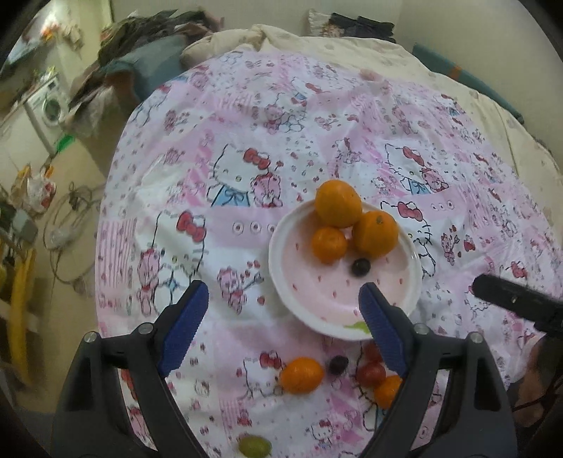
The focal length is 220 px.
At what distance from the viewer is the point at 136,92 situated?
0.961ft

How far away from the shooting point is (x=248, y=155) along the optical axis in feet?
1.14

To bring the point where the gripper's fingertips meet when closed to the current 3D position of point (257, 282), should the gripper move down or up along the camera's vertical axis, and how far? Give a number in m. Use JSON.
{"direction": "down", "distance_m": 0.028}

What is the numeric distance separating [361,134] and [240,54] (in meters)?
0.48

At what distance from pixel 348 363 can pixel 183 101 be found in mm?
523

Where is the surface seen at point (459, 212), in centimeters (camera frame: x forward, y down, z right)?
(29.9, -2.5, 32.2)

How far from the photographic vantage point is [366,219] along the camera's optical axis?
0.26m

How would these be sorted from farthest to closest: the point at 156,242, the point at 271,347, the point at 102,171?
the point at 102,171
the point at 156,242
the point at 271,347

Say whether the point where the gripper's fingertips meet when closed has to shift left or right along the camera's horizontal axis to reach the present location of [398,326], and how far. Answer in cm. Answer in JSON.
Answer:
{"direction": "right", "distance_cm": 4.7}

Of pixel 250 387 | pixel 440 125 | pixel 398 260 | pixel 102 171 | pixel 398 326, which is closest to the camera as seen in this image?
pixel 398 326

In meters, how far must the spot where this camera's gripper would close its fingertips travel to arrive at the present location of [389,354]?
0.08

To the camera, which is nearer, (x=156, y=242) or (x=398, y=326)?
(x=398, y=326)

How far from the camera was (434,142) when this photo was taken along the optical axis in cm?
40.5

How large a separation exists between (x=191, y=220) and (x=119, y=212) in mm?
151

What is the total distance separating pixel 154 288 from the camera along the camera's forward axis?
0.689 feet

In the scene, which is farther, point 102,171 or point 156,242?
point 102,171

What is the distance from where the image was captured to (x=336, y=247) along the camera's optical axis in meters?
0.25

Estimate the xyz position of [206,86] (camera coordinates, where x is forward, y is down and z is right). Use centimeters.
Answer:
(41.0, -32.6, -17.9)

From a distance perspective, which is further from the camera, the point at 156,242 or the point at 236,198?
the point at 236,198

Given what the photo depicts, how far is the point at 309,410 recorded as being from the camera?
0.17 metres

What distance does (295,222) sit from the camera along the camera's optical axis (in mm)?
281

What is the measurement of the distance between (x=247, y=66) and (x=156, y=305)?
25.63 inches

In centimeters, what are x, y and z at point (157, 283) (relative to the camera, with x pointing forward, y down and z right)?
(21.3, 6.6, -14.3)

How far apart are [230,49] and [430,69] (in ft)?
3.75

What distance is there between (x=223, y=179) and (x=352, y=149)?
0.24 m

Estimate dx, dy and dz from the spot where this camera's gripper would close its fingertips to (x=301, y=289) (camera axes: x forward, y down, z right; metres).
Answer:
(0.111, 0.037, 0.021)

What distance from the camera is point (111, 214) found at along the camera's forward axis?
0.27 metres
